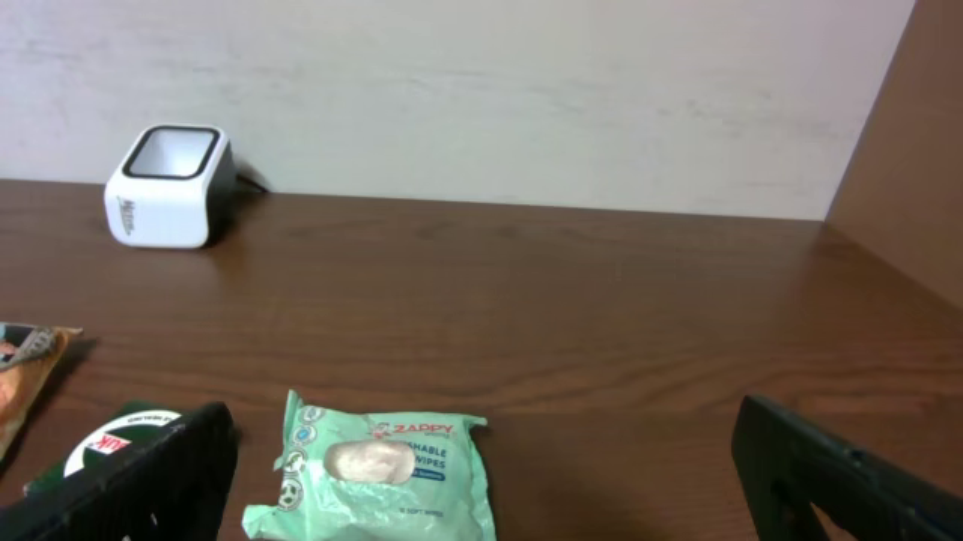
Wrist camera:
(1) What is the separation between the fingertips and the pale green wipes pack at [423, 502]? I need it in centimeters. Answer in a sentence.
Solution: The gap from the gripper tips to the pale green wipes pack at [423, 502] is around 15.5 centimeters.
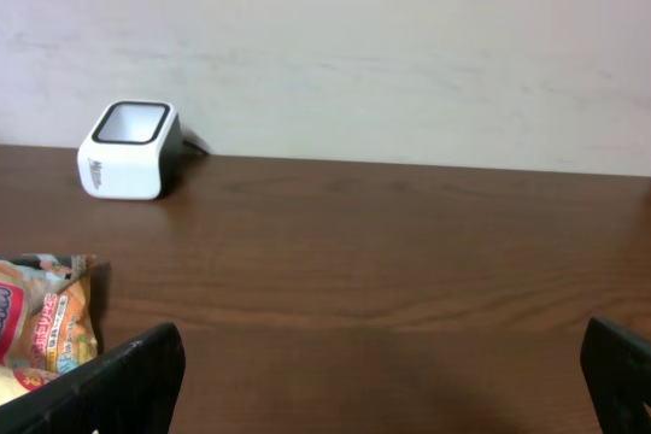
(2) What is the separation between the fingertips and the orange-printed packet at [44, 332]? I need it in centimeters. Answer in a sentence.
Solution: The gap from the gripper tips to the orange-printed packet at [44, 332] is around 27.5 centimeters.
